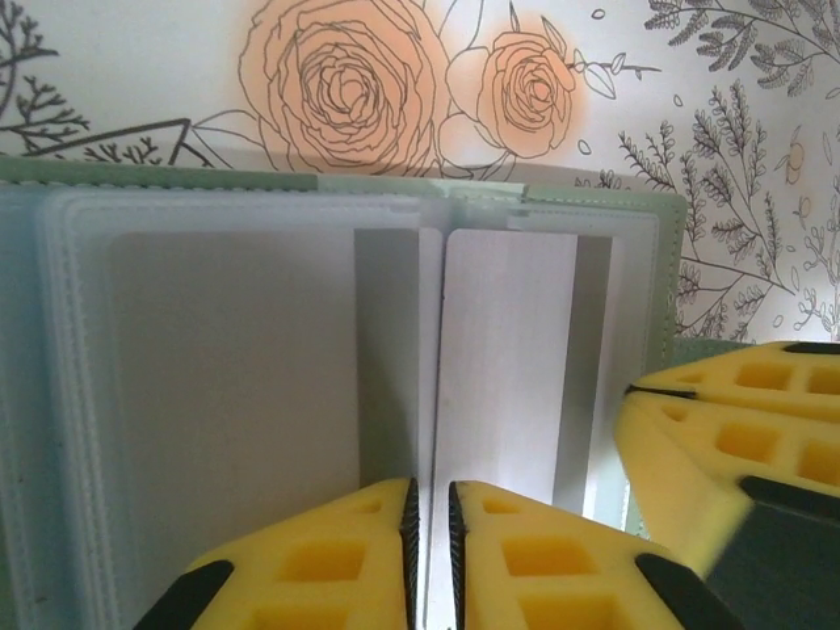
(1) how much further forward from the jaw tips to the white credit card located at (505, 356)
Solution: 25 mm.
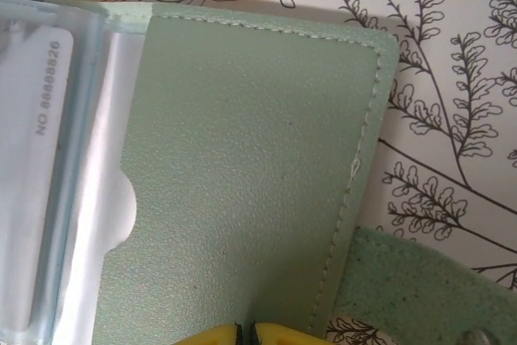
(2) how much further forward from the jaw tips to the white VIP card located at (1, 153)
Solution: 35 mm.
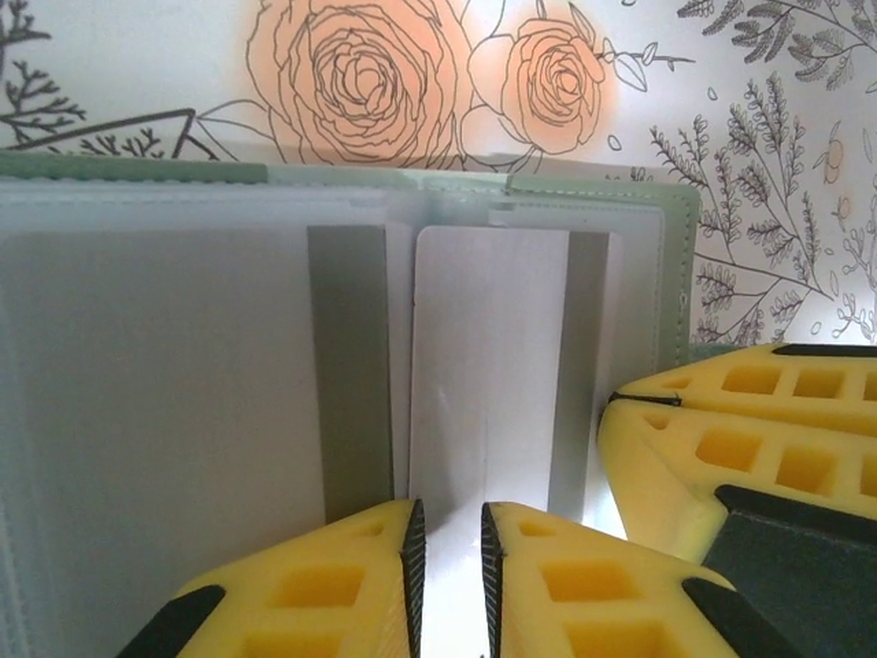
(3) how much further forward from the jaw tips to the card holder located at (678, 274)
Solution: 59 mm.
